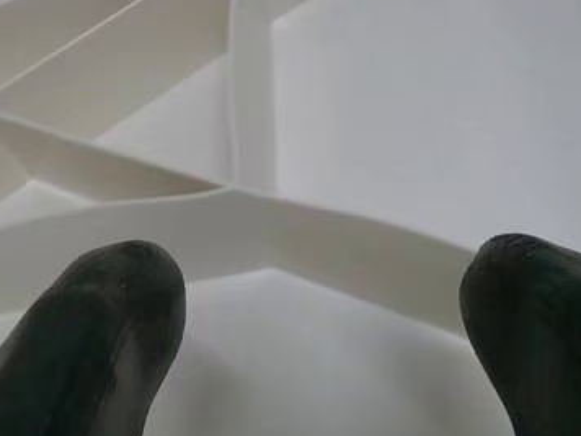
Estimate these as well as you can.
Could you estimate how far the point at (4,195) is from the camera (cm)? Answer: 18.8 cm
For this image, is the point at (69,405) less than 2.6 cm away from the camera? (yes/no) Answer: No
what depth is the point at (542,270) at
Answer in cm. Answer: 8.1 cm
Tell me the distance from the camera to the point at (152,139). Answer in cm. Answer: 19.2 cm
